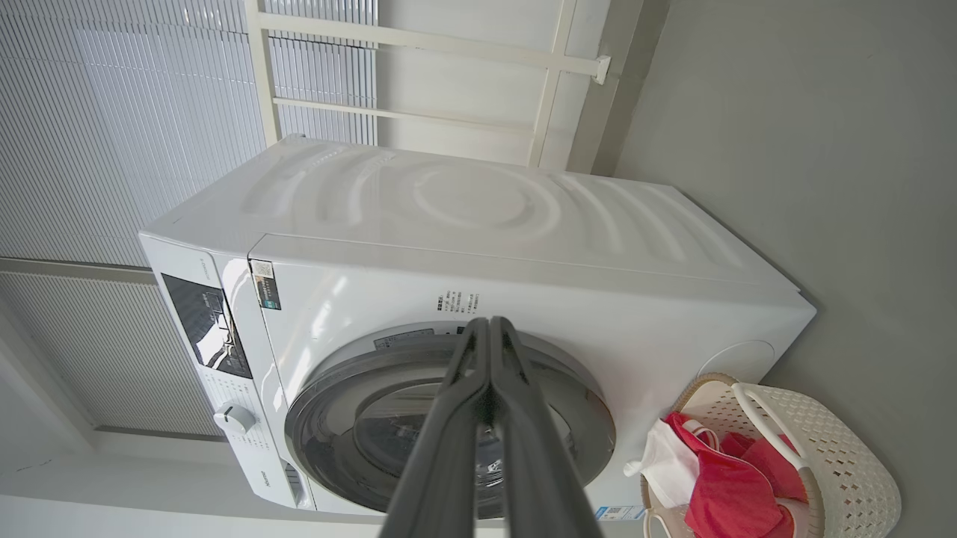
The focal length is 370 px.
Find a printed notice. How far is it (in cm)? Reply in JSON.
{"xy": [460, 303], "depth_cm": 43.7}
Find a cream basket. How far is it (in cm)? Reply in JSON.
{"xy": [752, 409], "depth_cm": 40.0}
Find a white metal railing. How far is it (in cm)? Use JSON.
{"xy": [264, 21], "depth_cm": 100.5}
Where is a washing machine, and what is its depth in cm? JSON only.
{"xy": [330, 262], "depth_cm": 41.3}
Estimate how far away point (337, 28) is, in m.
1.032
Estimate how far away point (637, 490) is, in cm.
68.2
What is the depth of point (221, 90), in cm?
118.1
